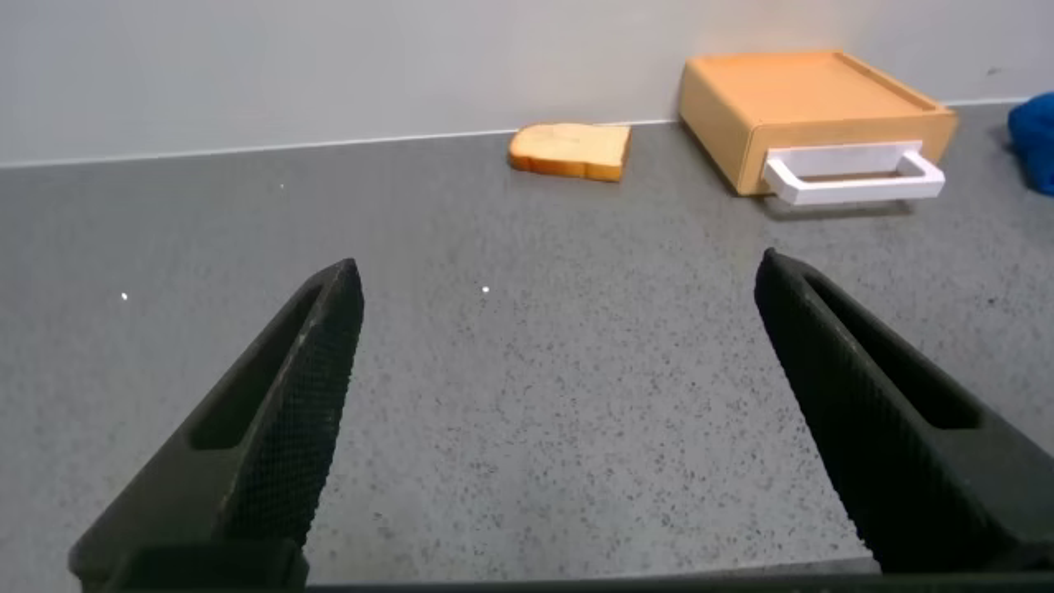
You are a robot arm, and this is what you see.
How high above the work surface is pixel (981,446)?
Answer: 0.220 meters
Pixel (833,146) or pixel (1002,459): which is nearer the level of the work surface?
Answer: Pixel (833,146)
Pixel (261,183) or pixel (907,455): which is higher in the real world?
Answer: Pixel (907,455)
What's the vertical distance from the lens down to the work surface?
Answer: 0.283 meters
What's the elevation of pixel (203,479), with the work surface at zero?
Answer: 0.224 meters
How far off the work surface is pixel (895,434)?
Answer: 0.216 meters
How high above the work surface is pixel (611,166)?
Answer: 0.019 meters
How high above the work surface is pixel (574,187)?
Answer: 0.000 meters
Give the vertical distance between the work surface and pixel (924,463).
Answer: 0.218 meters
